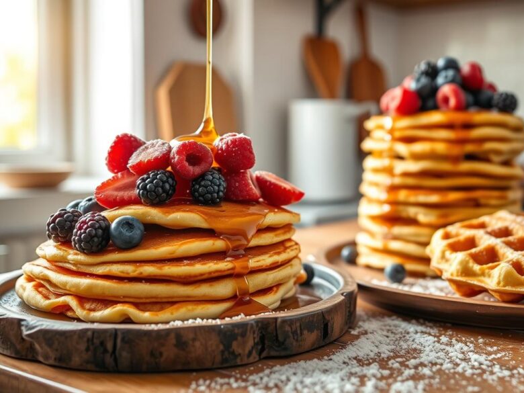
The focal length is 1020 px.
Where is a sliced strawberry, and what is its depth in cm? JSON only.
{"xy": [277, 189], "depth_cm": 48.7}
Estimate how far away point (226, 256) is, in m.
0.448
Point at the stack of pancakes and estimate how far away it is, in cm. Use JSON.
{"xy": [172, 267], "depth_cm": 43.2}
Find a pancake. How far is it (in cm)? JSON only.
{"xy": [139, 310], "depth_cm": 42.9}
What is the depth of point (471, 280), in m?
0.487
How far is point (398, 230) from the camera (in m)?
0.630
